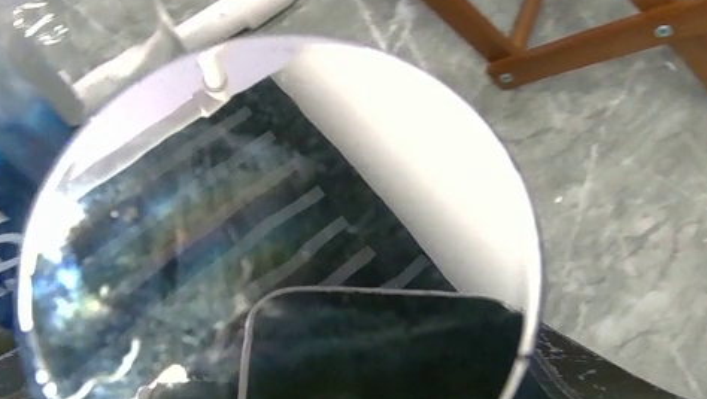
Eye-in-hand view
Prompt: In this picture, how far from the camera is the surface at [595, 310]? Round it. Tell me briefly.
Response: From the viewpoint of this photo, the surface at [595, 310] is 14 in away.

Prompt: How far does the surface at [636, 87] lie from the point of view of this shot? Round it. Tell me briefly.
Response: In this image, the depth of the surface at [636, 87] is roughly 17 in.

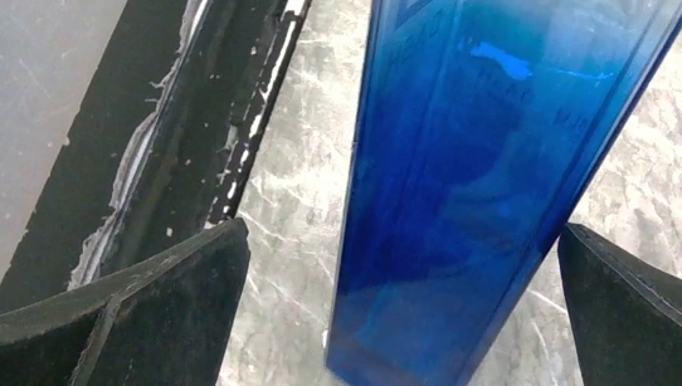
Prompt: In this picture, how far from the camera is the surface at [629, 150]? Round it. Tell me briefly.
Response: From the viewpoint of this photo, the surface at [629, 150] is 11 in away.

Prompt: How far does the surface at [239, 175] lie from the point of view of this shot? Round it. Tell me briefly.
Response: In this image, the depth of the surface at [239, 175] is roughly 13 in.

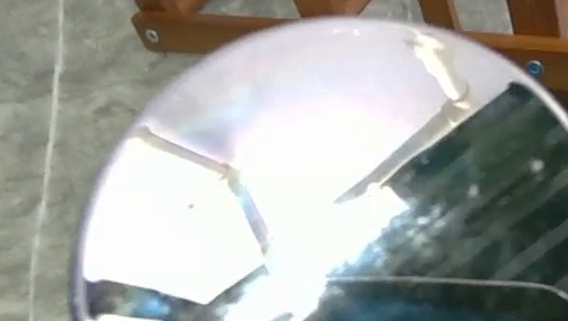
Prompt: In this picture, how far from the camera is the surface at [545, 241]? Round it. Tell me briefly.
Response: From the viewpoint of this photo, the surface at [545, 241] is 3 in away.

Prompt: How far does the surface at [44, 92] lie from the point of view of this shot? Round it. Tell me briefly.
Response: In this image, the depth of the surface at [44, 92] is roughly 14 in.

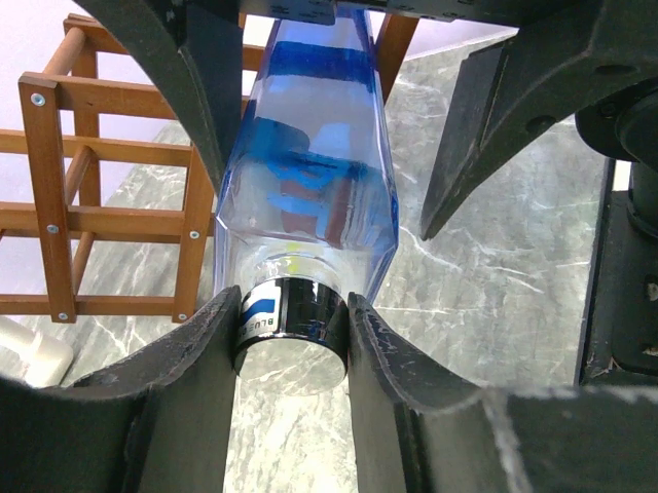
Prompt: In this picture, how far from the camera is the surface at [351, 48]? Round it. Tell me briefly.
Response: From the viewpoint of this photo, the surface at [351, 48] is 8 in away.

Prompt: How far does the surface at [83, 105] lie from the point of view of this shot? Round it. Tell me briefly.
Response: In this image, the depth of the surface at [83, 105] is roughly 11 in.

